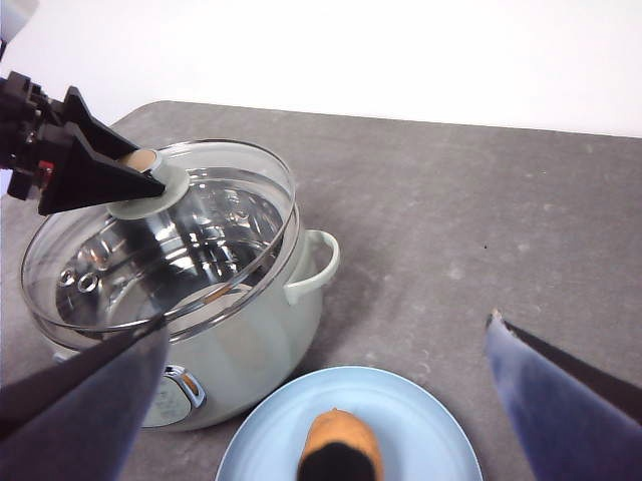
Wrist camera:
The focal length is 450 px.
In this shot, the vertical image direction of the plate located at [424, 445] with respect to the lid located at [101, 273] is down.
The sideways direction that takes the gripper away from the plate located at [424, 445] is left.
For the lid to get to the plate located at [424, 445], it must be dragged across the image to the right.
